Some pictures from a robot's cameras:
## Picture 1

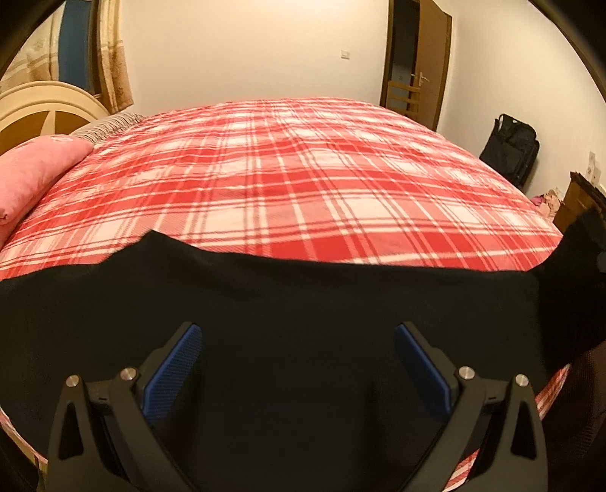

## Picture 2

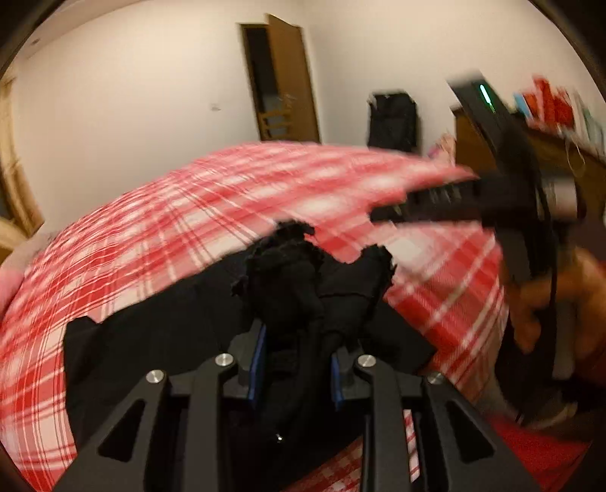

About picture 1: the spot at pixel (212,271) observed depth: 17.0 centimeters
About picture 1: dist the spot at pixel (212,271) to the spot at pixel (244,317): 4.6 centimeters
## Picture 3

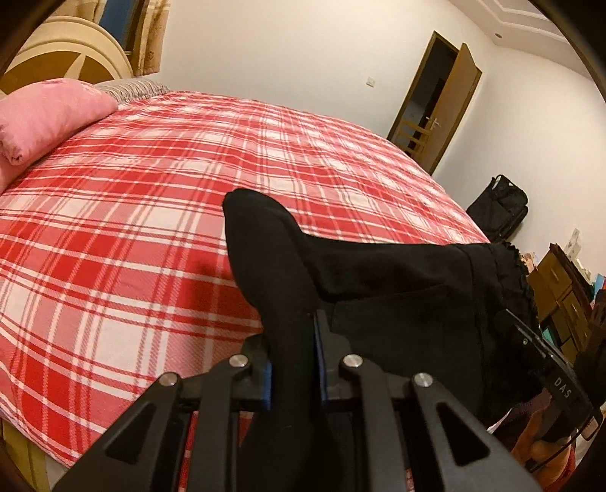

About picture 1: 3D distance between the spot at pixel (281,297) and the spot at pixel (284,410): 7.9 centimeters
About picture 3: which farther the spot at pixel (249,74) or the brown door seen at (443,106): the brown door seen at (443,106)
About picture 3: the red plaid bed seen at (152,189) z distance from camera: 29.7 centimeters
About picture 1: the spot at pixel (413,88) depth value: 160.1 centimeters
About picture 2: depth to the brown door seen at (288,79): 203.0 centimeters
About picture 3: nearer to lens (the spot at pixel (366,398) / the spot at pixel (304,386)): the spot at pixel (366,398)
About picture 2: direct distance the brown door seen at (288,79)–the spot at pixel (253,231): 258.0 centimeters
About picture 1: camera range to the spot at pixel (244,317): 15.0 centimeters
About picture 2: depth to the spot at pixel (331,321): 9.6 centimeters
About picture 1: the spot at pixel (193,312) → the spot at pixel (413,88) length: 256.2 centimeters
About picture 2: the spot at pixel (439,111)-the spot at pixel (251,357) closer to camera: the spot at pixel (251,357)
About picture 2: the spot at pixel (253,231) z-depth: 36.1 centimeters
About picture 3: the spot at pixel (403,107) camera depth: 203.4 centimeters
